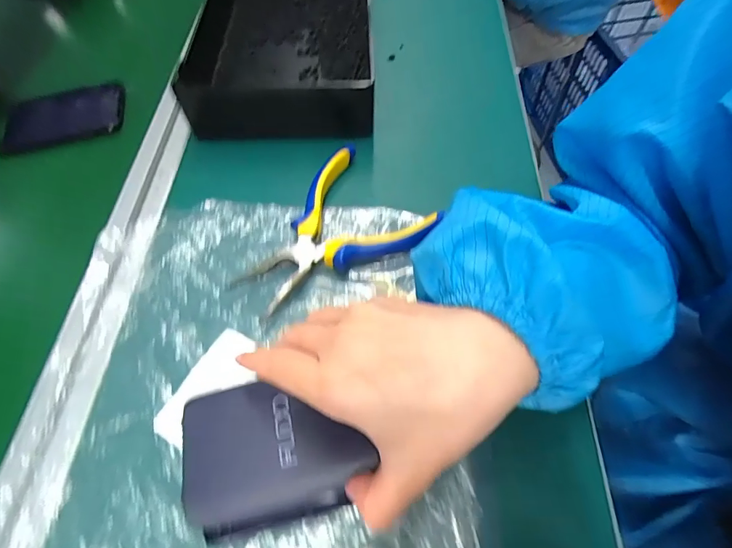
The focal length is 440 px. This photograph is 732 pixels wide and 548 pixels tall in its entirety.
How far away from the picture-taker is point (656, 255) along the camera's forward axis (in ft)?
0.76

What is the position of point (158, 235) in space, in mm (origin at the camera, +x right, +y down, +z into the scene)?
(-156, -29, 322)

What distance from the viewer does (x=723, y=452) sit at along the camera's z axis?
30.8 centimetres

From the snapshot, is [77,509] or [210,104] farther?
[210,104]

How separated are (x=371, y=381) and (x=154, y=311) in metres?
0.18

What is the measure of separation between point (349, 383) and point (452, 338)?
0.05 metres

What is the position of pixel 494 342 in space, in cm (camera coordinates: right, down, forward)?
(5.7, 3.0, 19.8)

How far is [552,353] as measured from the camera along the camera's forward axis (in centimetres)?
19.8

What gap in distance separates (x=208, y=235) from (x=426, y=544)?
243mm

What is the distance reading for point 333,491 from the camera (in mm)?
241

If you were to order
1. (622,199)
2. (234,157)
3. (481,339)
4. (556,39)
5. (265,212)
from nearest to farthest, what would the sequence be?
(481,339), (622,199), (265,212), (234,157), (556,39)

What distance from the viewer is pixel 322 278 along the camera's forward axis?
1.001 feet

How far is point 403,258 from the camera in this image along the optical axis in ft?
1.02

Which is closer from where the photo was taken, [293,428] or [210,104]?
[293,428]

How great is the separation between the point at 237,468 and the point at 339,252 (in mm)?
142

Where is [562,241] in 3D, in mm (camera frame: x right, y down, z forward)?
(110, -19, 250)

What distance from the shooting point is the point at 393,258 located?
1.023 ft

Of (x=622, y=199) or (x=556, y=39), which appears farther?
(x=556, y=39)

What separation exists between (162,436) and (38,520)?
68 mm

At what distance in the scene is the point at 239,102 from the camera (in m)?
0.35

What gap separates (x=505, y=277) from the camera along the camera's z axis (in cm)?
20.3

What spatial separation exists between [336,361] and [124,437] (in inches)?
5.97

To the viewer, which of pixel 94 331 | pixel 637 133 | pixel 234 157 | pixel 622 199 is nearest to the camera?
pixel 637 133
